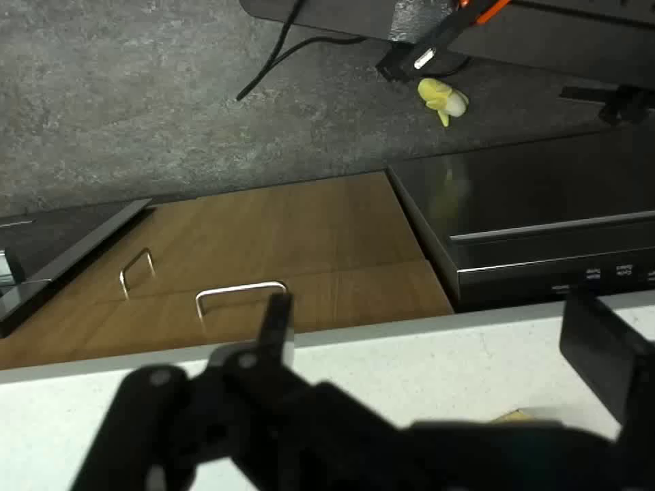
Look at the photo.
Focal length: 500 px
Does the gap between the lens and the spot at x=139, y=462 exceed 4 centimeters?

Yes.

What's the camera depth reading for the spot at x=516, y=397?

47.5 centimeters.

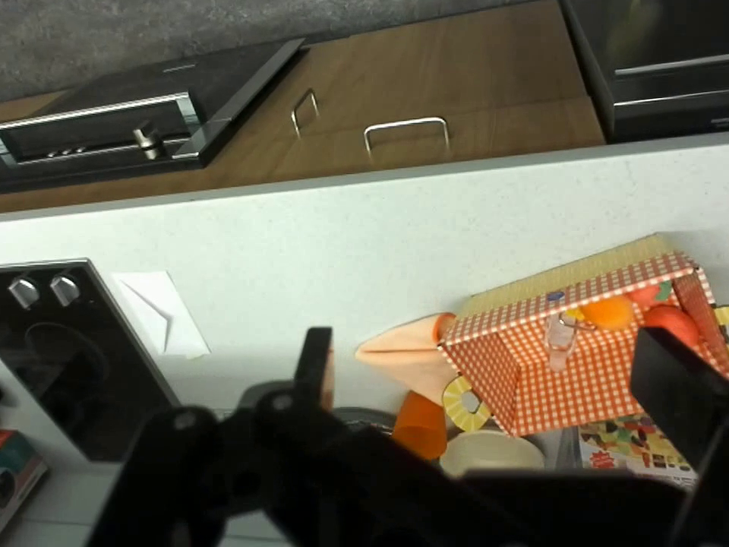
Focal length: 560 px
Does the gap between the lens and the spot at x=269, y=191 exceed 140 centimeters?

No.

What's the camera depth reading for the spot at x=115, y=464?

116.0 centimeters.

